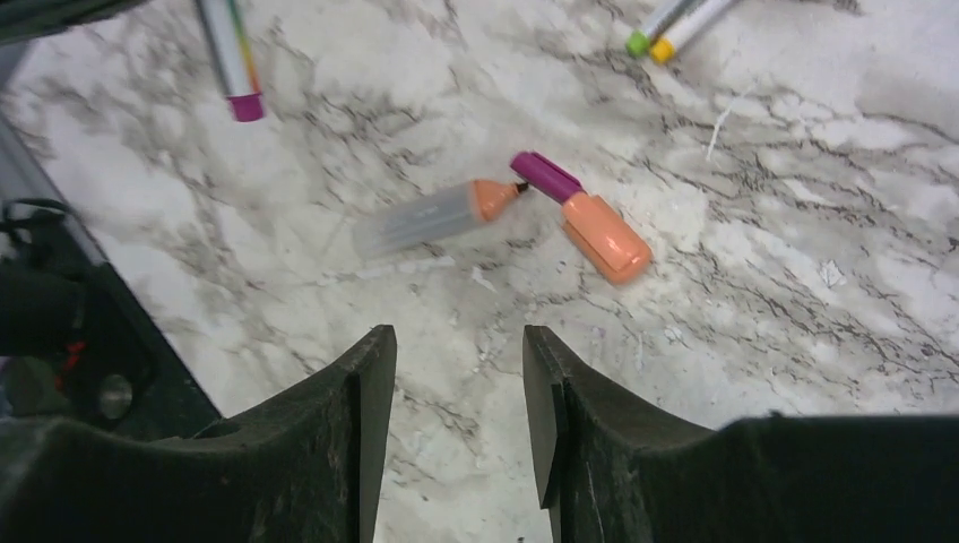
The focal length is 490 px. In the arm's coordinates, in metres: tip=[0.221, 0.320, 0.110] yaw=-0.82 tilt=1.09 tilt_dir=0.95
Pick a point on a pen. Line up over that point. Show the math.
Pen: pixel (217, 28)
Where the gripper would land: (539, 345)
Gap right in the image ≈ -0.046 m
Gap up in the image ≈ 0.078 m
Image right, in the arm's axes = (cos(yaw), sin(yaw)) = (cos(-0.82), sin(-0.82)) = (0.682, -0.731)
Image up, in the arm's axes = (-sin(yaw), cos(yaw)) = (0.731, 0.682)
Move = gap right * image right + gap up * image up = -0.046 * (0.682, -0.731) + 0.078 * (0.731, 0.682) = (0.026, 0.087) m
New position = tip + move = (0.221, 0.320) + (0.026, 0.087) = (0.247, 0.407) m
Length of the move = sqrt(0.026^2 + 0.087^2) = 0.091 m
Lined up before the move (within 0.02 m)? 0.091 >= 0.02, so no
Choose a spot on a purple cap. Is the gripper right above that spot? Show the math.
Purple cap: pixel (530, 164)
Where the gripper would land: (539, 345)
Gap right in the image ≈ 0.001 m
Gap up in the image ≈ 0.089 m
Image right, in the arm's axes = (cos(yaw), sin(yaw)) = (cos(-0.82), sin(-0.82)) = (0.682, -0.731)
Image up, in the arm's axes = (-sin(yaw), cos(yaw)) = (0.731, 0.682)
Move = gap right * image right + gap up * image up = 0.001 * (0.682, -0.731) + 0.089 * (0.731, 0.682) = (0.066, 0.060) m
New position = tip + move = (0.221, 0.320) + (0.066, 0.060) = (0.287, 0.380) m
Length of the move = sqrt(0.066^2 + 0.060^2) = 0.089 m
Lined up (within 0.02 m)? 0.089 >= 0.02, so no
